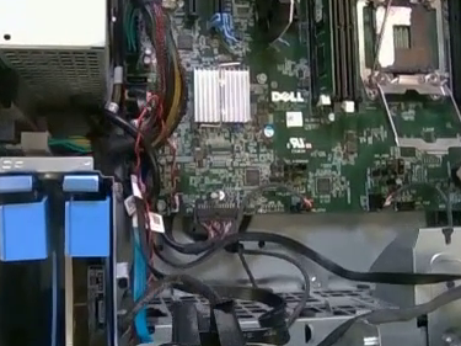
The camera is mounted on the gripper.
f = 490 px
Edge to edge, how wide is the silver heatsink located at 221,89? Answer: About 4.3 centimetres.
Estimate depth: the silver heatsink located at 221,89. Answer: About 37.4 centimetres from the camera.
